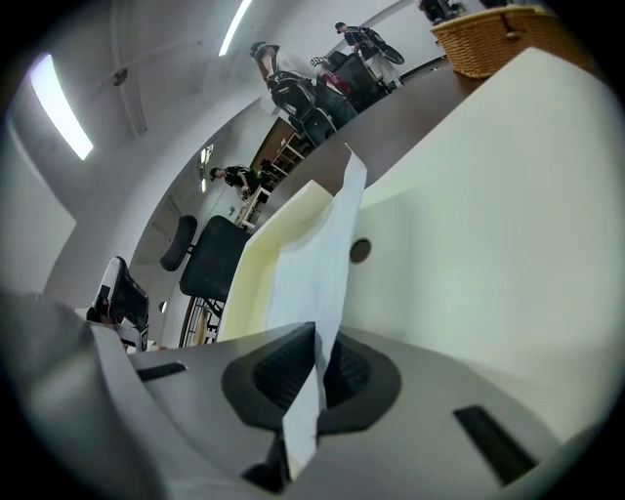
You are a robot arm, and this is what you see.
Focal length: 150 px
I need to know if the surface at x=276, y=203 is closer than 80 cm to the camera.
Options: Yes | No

Yes

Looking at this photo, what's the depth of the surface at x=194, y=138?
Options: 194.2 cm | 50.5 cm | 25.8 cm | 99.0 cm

194.2 cm

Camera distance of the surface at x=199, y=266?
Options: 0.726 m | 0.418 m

0.726 m

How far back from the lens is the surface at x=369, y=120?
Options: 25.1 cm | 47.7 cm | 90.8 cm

25.1 cm

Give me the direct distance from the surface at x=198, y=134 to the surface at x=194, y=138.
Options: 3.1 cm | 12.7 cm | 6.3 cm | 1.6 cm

12.7 cm

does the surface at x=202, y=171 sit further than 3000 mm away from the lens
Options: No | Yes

Yes

